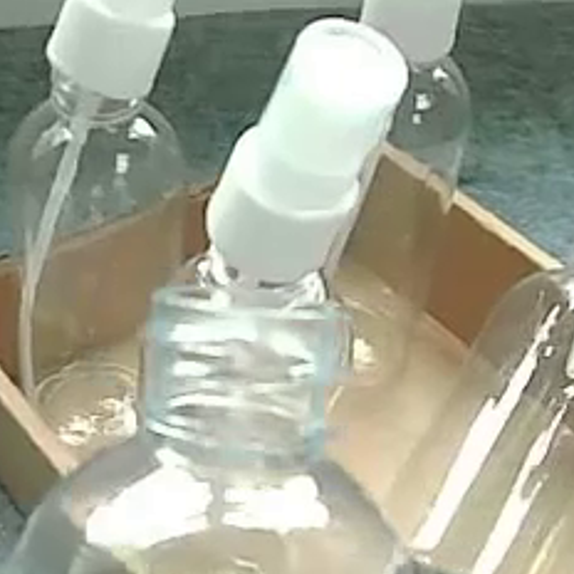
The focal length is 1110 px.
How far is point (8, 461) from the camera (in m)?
0.277
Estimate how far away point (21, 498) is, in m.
0.283
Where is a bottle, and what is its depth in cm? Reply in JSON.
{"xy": [95, 157], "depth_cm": 24.3}
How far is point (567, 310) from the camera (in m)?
0.275
